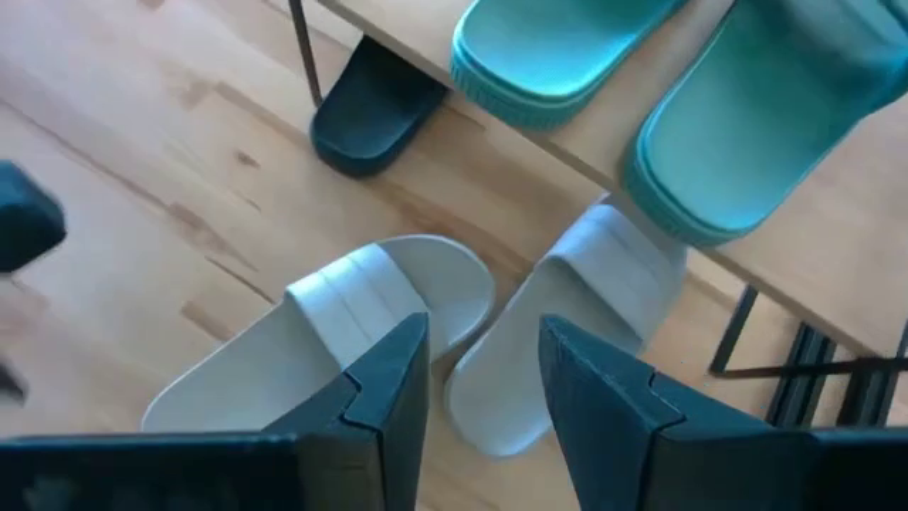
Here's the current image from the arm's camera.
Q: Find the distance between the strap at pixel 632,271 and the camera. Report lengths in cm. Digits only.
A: 33.8
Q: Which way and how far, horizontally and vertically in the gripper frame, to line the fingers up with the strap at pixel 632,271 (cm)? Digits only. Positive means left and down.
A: [-12.0, 7.3]
